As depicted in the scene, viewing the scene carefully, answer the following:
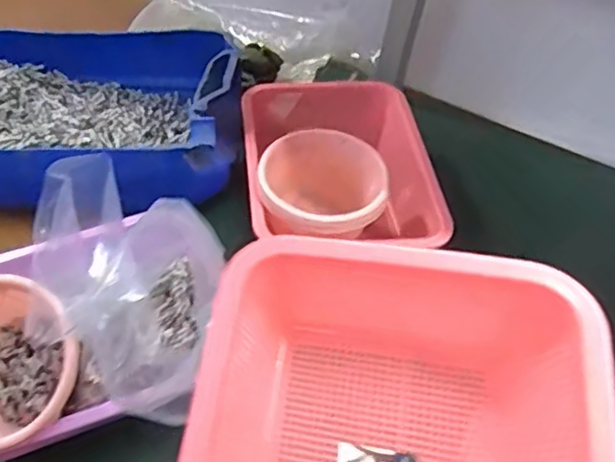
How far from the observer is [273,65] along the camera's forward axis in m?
1.015

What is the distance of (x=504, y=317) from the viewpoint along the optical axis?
0.366m

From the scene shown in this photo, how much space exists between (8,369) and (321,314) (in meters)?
0.344

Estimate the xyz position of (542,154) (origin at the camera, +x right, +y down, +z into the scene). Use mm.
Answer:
(373, -125, 1094)

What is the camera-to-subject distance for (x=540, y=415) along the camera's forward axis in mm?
365

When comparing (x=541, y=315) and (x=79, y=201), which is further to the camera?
(x=79, y=201)

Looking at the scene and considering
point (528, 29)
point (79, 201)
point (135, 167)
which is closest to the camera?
point (79, 201)

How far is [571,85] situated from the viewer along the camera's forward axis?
1.010 meters

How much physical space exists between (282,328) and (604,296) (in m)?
0.929

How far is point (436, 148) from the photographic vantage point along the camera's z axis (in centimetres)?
111.6

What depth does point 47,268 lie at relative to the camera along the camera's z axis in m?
0.650

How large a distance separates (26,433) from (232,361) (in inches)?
9.20

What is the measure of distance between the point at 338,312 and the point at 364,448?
0.265ft

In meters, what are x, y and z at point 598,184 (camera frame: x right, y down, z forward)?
(0.457, -0.075, 1.097)

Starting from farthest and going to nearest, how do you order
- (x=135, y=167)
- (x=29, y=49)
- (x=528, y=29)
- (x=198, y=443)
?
(x=528, y=29) → (x=29, y=49) → (x=135, y=167) → (x=198, y=443)

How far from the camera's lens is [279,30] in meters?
1.082

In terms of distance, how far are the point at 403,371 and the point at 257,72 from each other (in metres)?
0.711

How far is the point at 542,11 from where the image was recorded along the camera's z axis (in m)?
0.935

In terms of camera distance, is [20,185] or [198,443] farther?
[20,185]

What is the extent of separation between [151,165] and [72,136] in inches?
6.84

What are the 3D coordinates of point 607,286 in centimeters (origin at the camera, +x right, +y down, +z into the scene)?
(49.7, 9.4, 116.2)

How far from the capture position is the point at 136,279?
1.553 feet

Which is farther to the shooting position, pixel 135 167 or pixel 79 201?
pixel 135 167
